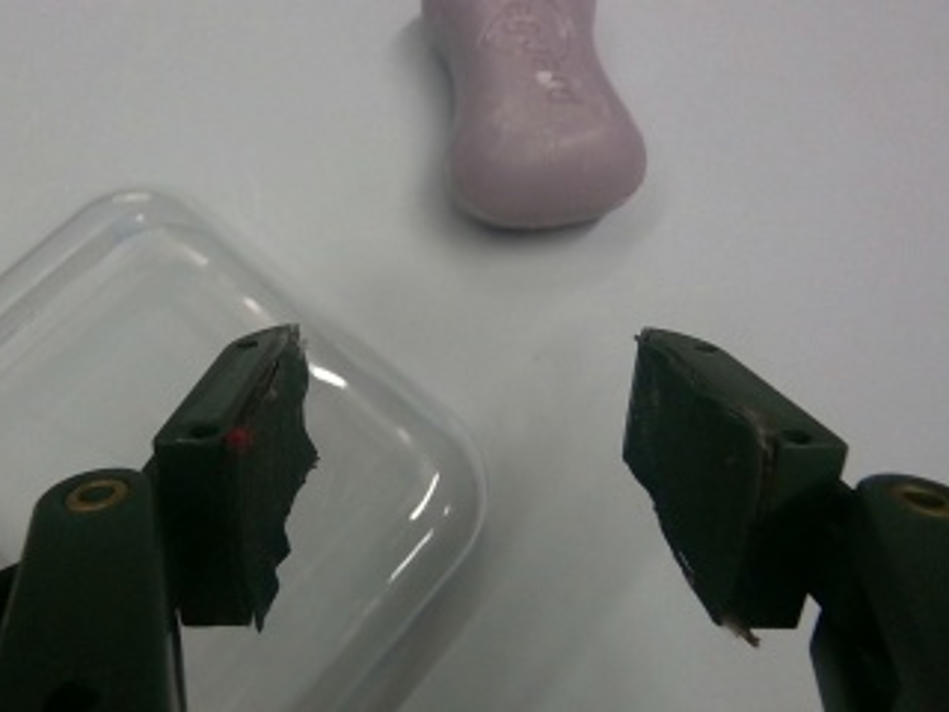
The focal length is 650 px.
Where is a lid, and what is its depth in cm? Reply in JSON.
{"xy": [96, 375], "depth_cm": 17.1}
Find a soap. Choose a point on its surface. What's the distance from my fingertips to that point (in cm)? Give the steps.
Where the fingertips would meet: pixel (464, 399), depth ≈ 11.4 cm
Soap: pixel (535, 120), depth ≈ 15.7 cm
Forward = object depth − fingertip depth = 15.7 − 11.4 = 4.3 cm
Right of the fingertips ≈ 2.1 cm
Down from the fingertips ≈ -6.5 cm
Straight-line distance = √(forward² + right² + down²) = √(4.3² + 2.1² + (-6.5)²) = 8.1 cm
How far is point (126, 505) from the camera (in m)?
0.07
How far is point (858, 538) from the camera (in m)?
0.07
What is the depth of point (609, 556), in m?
0.15
